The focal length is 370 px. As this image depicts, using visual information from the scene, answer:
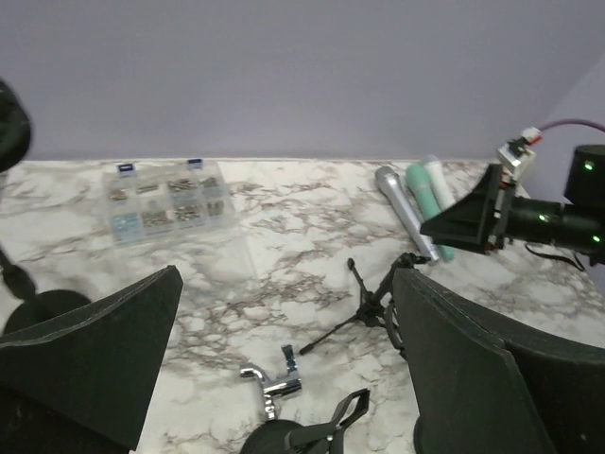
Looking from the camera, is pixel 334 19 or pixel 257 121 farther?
pixel 257 121

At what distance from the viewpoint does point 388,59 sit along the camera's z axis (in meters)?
0.67

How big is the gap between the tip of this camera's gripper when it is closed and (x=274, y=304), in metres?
0.45

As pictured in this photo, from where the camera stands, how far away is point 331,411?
51.2 cm

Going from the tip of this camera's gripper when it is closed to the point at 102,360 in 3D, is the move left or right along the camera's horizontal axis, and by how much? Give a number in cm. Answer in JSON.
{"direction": "left", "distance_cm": 4.5}

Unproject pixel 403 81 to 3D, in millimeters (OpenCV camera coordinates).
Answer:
(191, -291, 715)

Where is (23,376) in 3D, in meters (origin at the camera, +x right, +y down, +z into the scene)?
(-0.051, 0.026, 0.067)

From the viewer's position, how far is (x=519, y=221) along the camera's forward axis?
451 mm

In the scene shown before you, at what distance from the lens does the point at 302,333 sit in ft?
1.87

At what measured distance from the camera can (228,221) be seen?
663 mm

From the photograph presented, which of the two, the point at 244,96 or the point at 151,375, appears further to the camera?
the point at 244,96

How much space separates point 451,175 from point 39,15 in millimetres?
833

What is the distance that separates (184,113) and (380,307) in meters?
0.48

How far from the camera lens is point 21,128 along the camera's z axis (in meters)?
0.32

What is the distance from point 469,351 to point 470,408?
0.01 meters

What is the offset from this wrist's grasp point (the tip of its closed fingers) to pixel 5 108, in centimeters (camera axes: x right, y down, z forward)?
(-24.6, -12.3, 16.0)

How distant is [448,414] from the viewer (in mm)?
94

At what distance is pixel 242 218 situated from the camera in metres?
0.68

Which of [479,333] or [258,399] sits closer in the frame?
[479,333]

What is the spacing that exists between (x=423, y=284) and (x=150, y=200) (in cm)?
61.8

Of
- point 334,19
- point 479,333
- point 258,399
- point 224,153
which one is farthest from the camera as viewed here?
point 224,153

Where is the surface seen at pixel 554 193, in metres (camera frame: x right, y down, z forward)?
(0.611, -0.093, 0.897)

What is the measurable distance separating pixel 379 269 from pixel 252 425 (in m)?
0.34

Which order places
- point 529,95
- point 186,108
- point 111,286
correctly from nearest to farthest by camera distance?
point 111,286 < point 186,108 < point 529,95

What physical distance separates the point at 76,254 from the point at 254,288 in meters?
0.28

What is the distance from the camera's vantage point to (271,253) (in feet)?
2.12

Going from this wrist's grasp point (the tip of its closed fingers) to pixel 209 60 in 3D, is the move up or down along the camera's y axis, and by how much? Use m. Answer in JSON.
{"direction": "up", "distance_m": 0.296}
